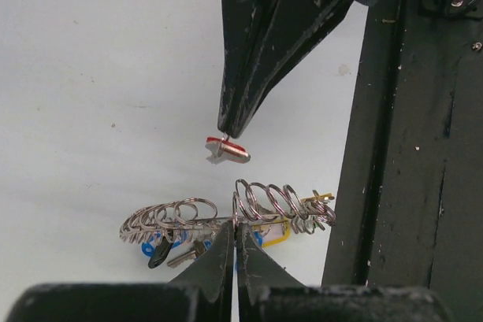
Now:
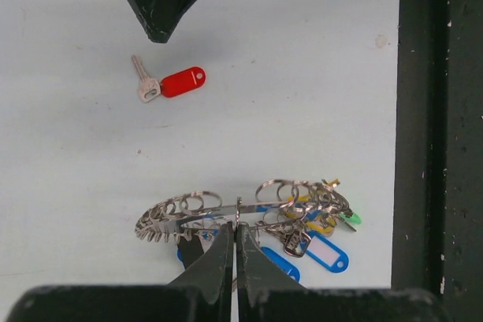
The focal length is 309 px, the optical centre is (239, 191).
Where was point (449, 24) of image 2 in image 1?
[399, 68]
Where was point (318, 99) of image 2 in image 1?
[284, 108]
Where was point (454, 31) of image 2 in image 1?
[402, 74]
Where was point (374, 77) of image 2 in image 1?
[334, 99]
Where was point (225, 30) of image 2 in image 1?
[213, 33]
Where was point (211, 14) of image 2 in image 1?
[202, 17]
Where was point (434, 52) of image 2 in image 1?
[386, 88]
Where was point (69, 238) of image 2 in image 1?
[26, 196]
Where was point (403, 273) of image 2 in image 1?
[334, 274]
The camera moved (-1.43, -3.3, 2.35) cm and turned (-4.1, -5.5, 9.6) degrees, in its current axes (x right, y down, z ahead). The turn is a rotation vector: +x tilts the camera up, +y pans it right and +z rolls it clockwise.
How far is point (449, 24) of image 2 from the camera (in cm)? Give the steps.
Match in image 1: (399, 68)
Lens distortion: small
Without the rotation = (399, 68) rotated by (4.1, 5.5, -9.6) degrees = (418, 4)
Disparity in x = 418 − 449 = -31 px
Pixels from centre = 418 − 239 = 179 px
Depth = (focal length × move right − pixels from centre × move ahead) / disparity = (309 × (-1.43) − 179 × 2.35) / (-31) = (-441.87 − 420.65) / (-31) = -862.52 / (-31) = 27.8 cm
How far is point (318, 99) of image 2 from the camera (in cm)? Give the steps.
Match in image 1: (284, 108)
Lens distortion: small
Without the rotation = (284, 108) rotated by (4.1, 5.5, -9.6) degrees = (299, 73)
Disparity in y = 73 − 99 = -26 px
Pixels from centre = 73 − 191 = -118 px
Depth = (focal length × move down − pixels from centre × move ahead) / disparity = (309 × (-3.3) − (-118) × 2.35) / (-26) = (-1019.7 − (-277.3)) / (-26) = -742.4 / (-26) = 28.6 cm
